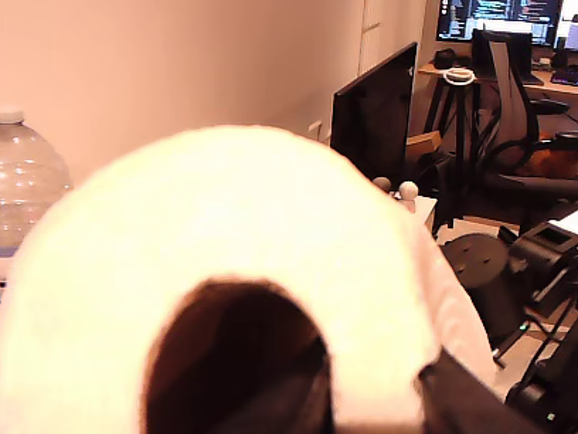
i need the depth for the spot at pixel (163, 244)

3.9 inches.

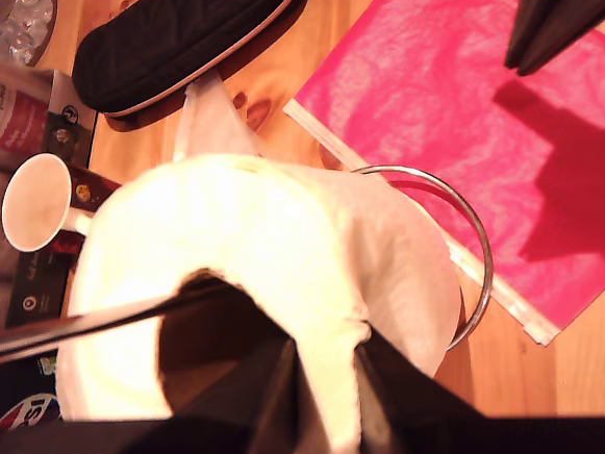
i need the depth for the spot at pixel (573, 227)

11.3 inches.

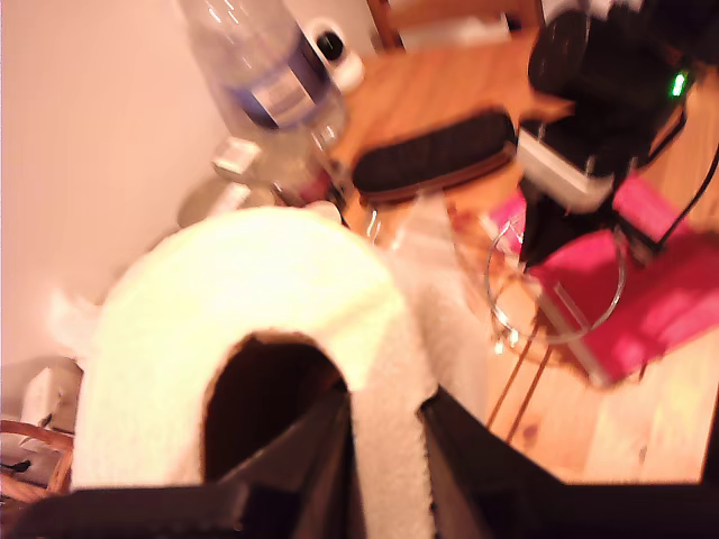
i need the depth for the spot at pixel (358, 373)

4.2 inches.

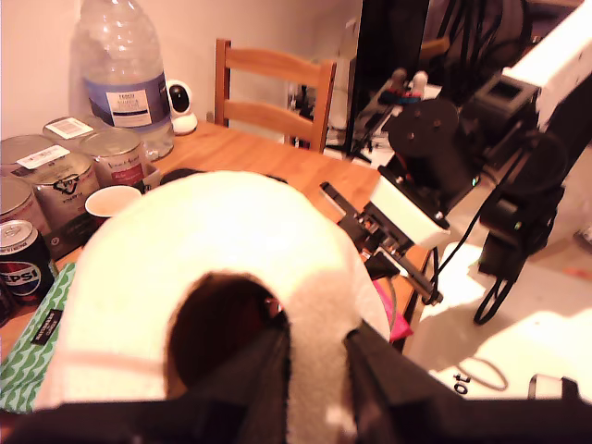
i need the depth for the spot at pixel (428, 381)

3.4 inches.

